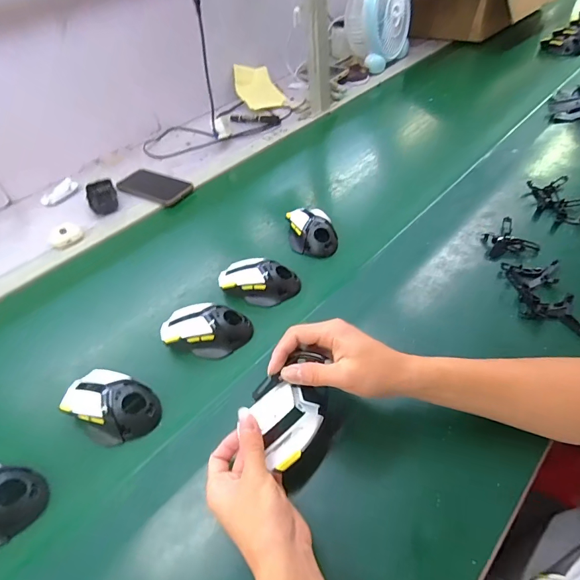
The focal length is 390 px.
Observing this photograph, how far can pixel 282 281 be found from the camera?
0.549 meters

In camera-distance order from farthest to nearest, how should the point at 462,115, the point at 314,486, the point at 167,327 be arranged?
1. the point at 462,115
2. the point at 167,327
3. the point at 314,486

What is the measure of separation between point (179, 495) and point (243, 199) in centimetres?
67.4

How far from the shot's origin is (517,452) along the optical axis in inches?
16.37

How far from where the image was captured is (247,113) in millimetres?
968

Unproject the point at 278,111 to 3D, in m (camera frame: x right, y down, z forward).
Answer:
(-0.028, -0.446, 0.972)

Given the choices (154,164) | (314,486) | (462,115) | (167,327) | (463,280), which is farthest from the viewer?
(462,115)

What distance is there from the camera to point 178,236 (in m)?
0.789

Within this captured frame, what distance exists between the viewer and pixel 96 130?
0.898 metres

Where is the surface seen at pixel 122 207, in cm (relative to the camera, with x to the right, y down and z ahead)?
(-32.1, -15.7, 74.2)

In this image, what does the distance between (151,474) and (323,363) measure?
0.218 meters

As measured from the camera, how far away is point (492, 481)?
396 mm

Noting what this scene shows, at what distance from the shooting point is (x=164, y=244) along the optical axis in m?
0.767

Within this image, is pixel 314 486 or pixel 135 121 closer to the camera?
pixel 314 486

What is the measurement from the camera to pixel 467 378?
0.369 m

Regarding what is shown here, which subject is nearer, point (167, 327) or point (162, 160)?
point (167, 327)

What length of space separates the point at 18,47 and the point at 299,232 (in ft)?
2.214

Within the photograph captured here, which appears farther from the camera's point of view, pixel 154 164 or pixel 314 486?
pixel 154 164

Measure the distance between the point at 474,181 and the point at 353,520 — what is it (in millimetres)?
581

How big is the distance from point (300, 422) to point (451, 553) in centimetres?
18.2

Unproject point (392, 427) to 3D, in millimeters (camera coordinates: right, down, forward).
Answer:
(113, 152, 429)

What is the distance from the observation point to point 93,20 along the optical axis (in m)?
0.794

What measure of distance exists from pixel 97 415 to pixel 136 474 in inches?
3.11
